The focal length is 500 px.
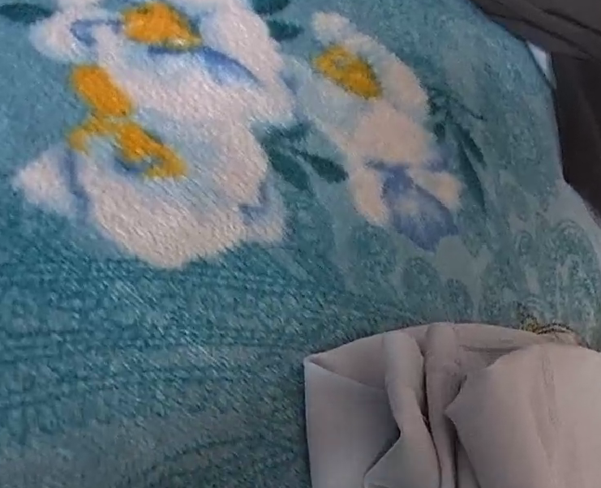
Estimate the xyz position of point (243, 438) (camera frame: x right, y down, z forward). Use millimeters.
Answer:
(-16, 51, 126)

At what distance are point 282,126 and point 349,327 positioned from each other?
0.230ft

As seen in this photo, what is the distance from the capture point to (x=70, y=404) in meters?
0.105

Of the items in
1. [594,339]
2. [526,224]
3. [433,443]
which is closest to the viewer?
[433,443]

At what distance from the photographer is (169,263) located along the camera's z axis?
13.0 cm

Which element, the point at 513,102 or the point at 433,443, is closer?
the point at 433,443

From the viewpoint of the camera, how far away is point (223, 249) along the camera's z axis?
141 millimetres

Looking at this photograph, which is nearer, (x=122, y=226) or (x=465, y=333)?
(x=122, y=226)

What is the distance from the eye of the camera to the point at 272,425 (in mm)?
132

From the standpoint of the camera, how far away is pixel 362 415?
0.133 meters

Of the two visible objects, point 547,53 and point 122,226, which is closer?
point 122,226

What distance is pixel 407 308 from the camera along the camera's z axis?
0.568 feet

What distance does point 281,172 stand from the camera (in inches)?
6.29

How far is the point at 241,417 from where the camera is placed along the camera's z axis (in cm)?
12.8

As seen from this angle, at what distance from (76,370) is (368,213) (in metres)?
0.109

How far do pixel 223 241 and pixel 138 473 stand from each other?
66 mm

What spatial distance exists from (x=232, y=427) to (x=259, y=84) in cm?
10.9

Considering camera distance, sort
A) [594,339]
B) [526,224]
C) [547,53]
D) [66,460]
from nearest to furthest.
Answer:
[66,460], [526,224], [594,339], [547,53]

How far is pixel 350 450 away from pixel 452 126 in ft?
0.507

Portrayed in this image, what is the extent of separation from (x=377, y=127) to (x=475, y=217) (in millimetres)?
61

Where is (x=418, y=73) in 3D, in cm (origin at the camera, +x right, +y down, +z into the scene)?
(4.9, -8.0, 21.5)

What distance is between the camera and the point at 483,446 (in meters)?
0.120

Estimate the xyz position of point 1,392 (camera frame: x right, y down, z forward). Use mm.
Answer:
(-71, 28, 97)
